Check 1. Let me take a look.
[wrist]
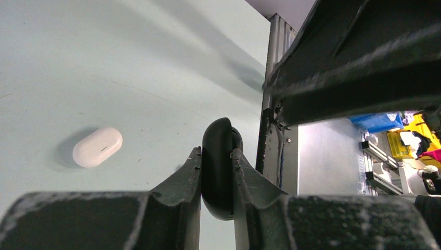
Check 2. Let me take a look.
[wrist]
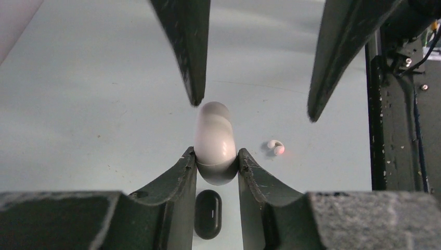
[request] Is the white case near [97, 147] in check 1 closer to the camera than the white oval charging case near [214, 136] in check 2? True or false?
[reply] false
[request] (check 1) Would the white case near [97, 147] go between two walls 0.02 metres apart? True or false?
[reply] false
